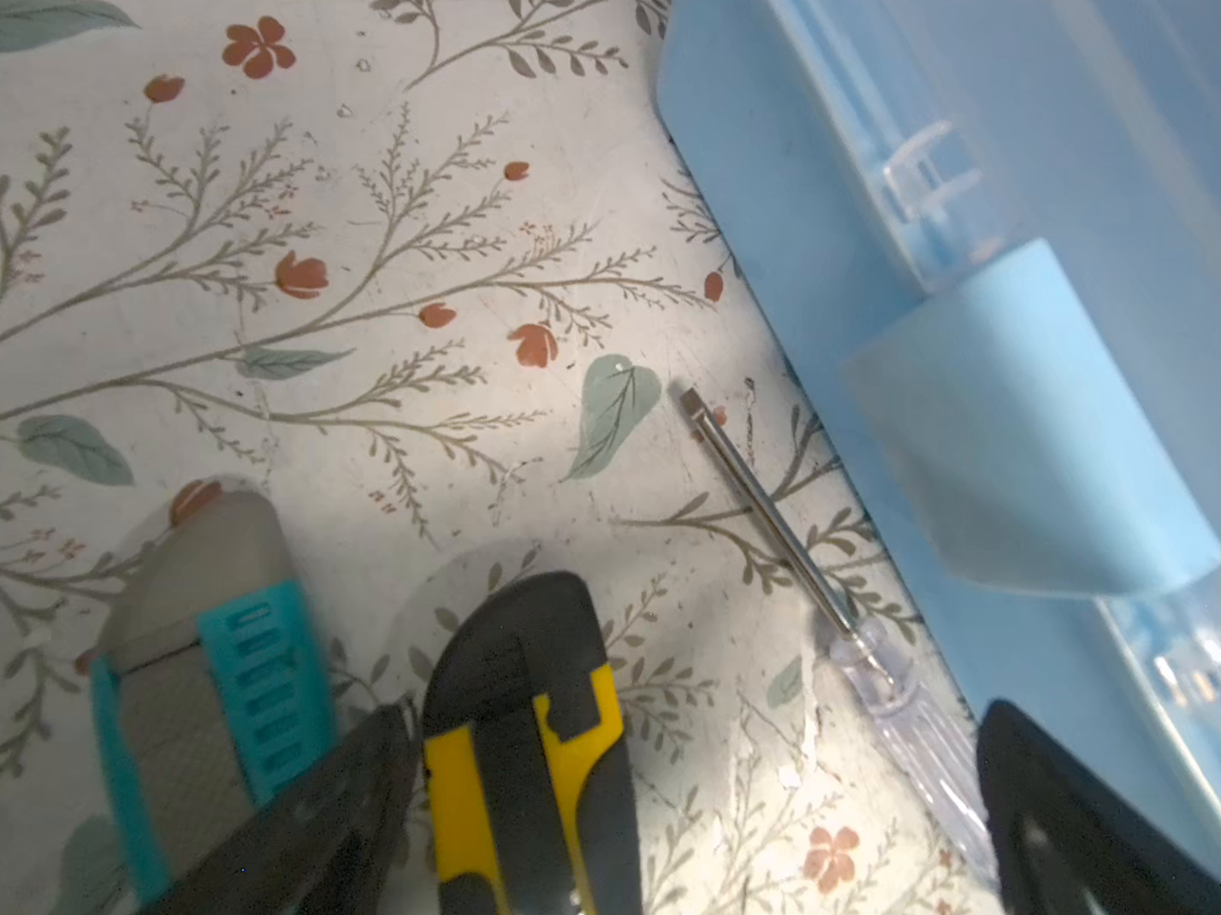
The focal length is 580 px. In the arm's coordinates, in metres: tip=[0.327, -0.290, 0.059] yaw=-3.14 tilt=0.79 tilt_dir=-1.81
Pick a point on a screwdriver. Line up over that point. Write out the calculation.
Screwdriver: pixel (766, 516)
Where the gripper would land: (643, 695)
Gap right in the image ≈ 0.031 m
Gap up in the image ≈ 0.040 m
Image right, in the arm's axes = (cos(yaw), sin(yaw)) = (cos(-3.14), sin(-3.14)) = (-1.000, -0.002)
Image up, in the arm's axes = (-sin(yaw), cos(yaw)) = (0.002, -1.000)
Move = gap right × image right + gap up × image up = 0.031 × (-1.000, -0.002) + 0.040 × (0.002, -1.000) = (-0.031, -0.040) m
New position = tip + move = (0.327, -0.290) + (-0.031, -0.040) = (0.296, -0.330) m
Distance to move = √((-0.031)² + (-0.040)²) = 0.051 m
Lined up before the move (within 0.02 m)? 0.051 ≥ 0.02, so no
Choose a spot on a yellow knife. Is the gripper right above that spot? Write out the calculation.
Yellow knife: pixel (526, 781)
Where the gripper would land: (643, 695)
Gap right in the image ≈ -0.025 m
Gap up in the image ≈ -0.011 m
Image right, in the arm's axes = (cos(yaw), sin(yaw)) = (cos(-3.14), sin(-3.14)) = (-1.000, -0.002)
Image up, in the arm's axes = (-sin(yaw), cos(yaw)) = (0.002, -1.000)
Move = gap right × image right + gap up × image up = -0.025 × (-1.000, -0.002) + (-0.011) × (0.002, -1.000) = (0.025, 0.011) m
New position = tip + move = (0.327, -0.290) + (0.025, 0.011) = (0.352, -0.279) m
Distance to move = √(0.025² + 0.011²) = 0.027 m
Lined up (within 0.02 m)? 0.027 ≥ 0.02, so no
